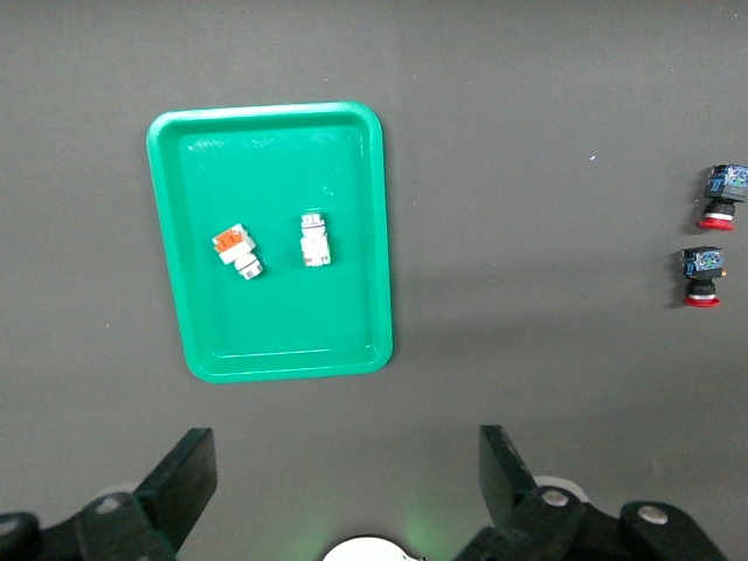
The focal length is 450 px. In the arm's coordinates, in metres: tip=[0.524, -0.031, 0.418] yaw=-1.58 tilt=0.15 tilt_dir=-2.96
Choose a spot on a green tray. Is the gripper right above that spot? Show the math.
Green tray: at (253, 168)
Spot straight below the gripper: (359, 256)
Offset right in the picture ≈ -0.124 m
Offset up in the picture ≈ 0.111 m
Picture right, in the arm's axes = (cos(yaw), sin(yaw)) = (cos(-1.58), sin(-1.58)) = (-0.009, -1.000)
Picture up, in the arm's axes = (-sin(yaw), cos(yaw)) = (1.000, -0.009)
Move = offset right × picture right + offset up × picture up = -0.124 × (-0.009, -1.000) + 0.111 × (1.000, -0.009) = (0.112, 0.123) m
Goal = tip + move = (0.524, -0.031) + (0.112, 0.123) = (0.636, 0.092) m
Length of the move = √(0.112² + 0.123²) = 0.166 m
Lined up (within 0.02 m)? 0.166 ≥ 0.02, so no
